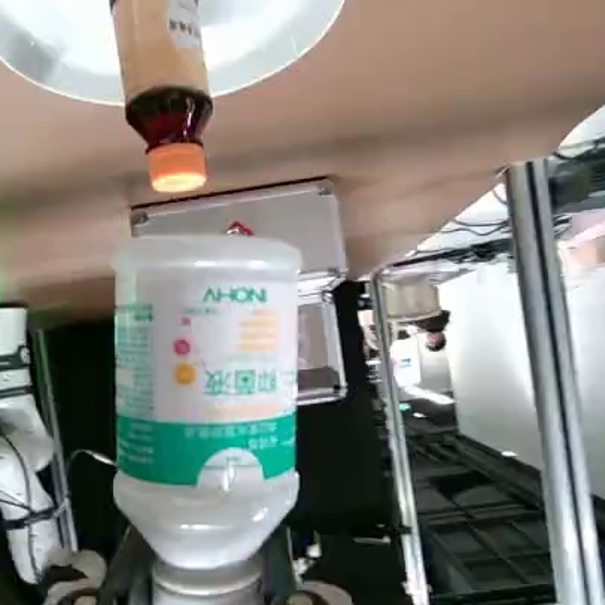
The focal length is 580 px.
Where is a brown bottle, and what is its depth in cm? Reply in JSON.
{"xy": [157, 30], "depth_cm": 27.7}
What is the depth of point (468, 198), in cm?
91.8
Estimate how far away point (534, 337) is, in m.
0.713
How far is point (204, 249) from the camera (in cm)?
12.4
